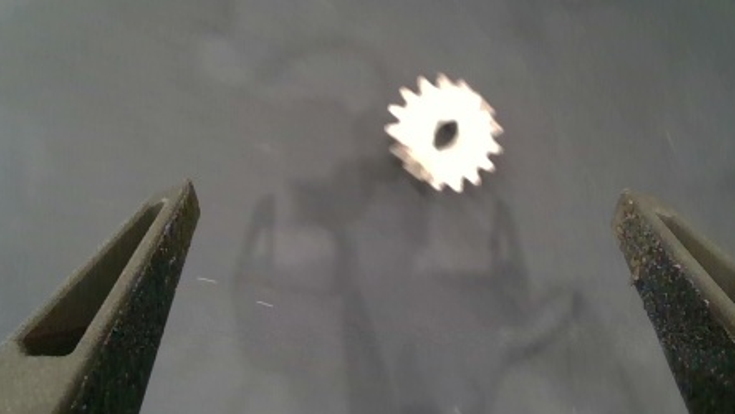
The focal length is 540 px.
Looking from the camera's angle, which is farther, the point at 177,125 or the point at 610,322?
the point at 610,322

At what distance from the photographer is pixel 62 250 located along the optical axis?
23.4cm

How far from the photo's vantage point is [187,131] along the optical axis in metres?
0.23

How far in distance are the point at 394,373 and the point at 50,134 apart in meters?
0.19

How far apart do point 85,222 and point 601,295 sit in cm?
23.8

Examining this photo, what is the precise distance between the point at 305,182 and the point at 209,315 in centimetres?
7.4

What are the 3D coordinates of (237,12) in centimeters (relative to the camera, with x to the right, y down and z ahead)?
(-5.6, -8.4, 23.3)

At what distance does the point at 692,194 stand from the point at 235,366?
0.747ft

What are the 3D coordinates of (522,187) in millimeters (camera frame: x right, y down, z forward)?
(71, -9, 248)

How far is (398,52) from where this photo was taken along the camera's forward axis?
0.784 ft

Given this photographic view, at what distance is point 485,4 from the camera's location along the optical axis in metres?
0.24

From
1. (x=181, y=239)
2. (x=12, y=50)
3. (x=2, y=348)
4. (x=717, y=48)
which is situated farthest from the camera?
(x=717, y=48)

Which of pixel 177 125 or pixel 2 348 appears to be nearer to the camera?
pixel 2 348

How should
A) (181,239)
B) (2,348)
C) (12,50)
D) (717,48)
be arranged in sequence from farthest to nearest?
(717,48) > (12,50) > (181,239) > (2,348)

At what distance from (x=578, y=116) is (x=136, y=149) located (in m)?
0.20

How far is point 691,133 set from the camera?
0.822ft

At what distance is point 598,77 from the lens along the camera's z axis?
24.6 centimetres

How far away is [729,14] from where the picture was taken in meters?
0.25

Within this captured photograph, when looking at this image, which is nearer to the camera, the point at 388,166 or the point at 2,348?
the point at 2,348

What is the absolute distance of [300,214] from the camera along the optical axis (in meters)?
0.24

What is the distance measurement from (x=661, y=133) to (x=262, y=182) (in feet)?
0.61

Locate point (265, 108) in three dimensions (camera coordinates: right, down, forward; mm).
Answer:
(-45, -43, 237)

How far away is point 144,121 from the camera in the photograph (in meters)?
0.23
